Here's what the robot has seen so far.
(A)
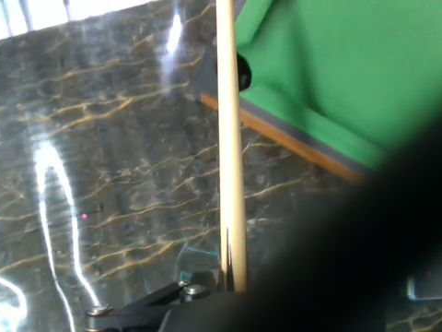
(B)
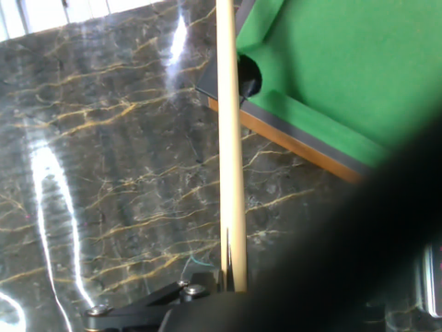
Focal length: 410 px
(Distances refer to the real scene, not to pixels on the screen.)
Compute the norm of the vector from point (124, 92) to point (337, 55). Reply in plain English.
Point (337, 55) lies at a distance from point (124, 92) of about 19.6 centimeters.
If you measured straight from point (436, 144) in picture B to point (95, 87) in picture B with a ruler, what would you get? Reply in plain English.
Going straight from point (436, 144) in picture B to point (95, 87) in picture B covers 30.8 centimeters.
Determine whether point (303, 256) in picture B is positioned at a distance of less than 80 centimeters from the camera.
Yes.
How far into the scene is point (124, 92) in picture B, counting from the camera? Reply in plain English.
Looking through the camera, point (124, 92) in picture B is about 39.5 centimeters away.
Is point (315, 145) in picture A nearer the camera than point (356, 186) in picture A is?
Yes.
